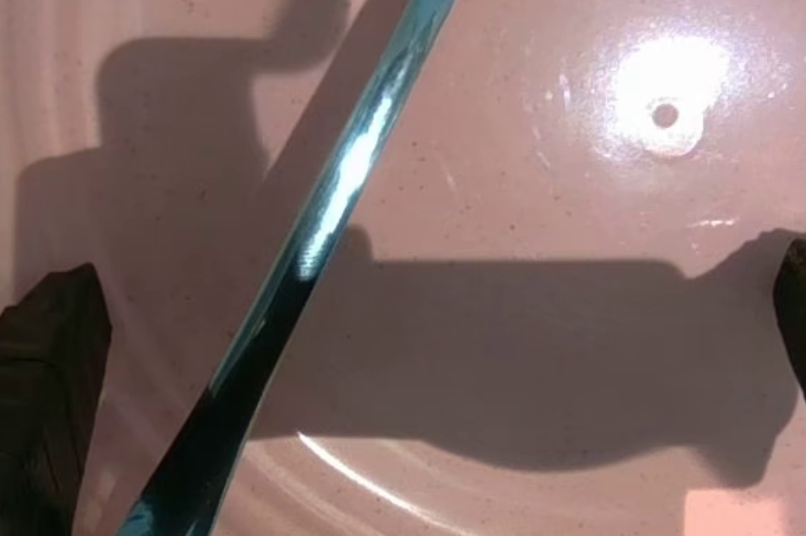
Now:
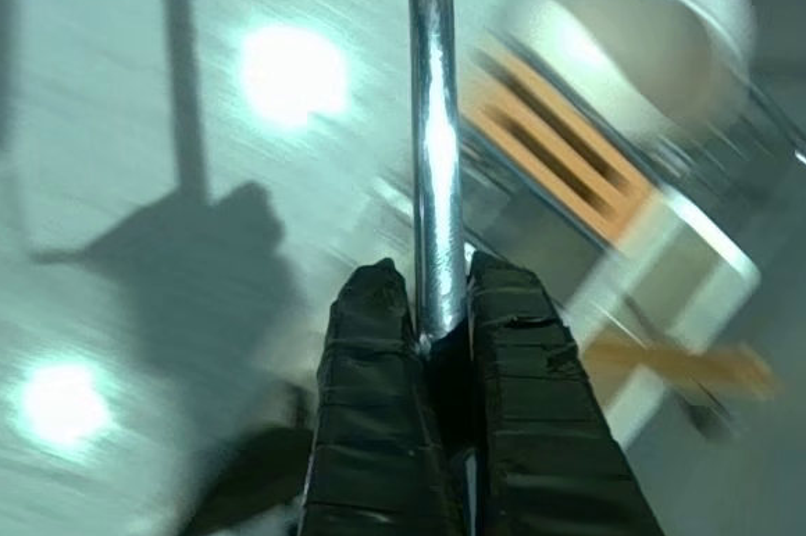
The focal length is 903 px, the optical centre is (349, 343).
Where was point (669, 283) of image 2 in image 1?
out of view
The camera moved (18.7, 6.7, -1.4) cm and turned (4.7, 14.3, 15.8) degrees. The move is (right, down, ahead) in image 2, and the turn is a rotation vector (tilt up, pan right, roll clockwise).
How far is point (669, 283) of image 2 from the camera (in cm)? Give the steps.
Match in image 1: out of view, so can't triangulate
Depth ~ 57.5 cm
